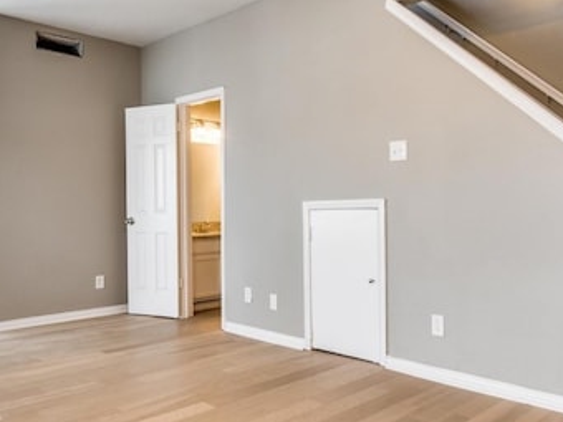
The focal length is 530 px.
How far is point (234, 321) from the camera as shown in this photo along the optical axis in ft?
15.4

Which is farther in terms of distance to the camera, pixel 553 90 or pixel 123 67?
pixel 123 67

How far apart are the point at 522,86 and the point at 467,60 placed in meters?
1.21

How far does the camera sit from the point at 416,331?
336 centimetres

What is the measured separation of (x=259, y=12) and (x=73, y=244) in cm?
289

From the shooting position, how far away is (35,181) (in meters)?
5.18

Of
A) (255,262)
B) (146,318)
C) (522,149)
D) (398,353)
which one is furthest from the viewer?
(146,318)

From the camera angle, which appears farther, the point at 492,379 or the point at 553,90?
the point at 553,90

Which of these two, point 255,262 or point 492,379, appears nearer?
point 492,379

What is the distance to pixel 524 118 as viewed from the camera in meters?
2.82

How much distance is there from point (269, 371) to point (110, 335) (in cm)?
183

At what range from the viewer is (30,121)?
16.9 ft

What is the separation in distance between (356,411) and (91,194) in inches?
150

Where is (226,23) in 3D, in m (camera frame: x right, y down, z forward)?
(-0.48, -1.67, 4.80)

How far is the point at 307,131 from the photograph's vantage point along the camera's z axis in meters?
4.05

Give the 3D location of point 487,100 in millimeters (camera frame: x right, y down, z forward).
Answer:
(1183, -634, 2971)

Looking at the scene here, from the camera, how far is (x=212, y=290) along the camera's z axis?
5.74m

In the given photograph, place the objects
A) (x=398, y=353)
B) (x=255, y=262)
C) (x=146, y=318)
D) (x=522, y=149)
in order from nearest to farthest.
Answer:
(x=522, y=149) < (x=398, y=353) < (x=255, y=262) < (x=146, y=318)

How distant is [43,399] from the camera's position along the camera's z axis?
3.15 meters

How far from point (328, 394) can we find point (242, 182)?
6.98 ft

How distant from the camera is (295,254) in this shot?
4164mm

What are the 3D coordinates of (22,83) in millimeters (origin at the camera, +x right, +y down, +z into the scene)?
(-2373, -1176, 5081)

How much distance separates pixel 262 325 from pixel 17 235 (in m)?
2.46
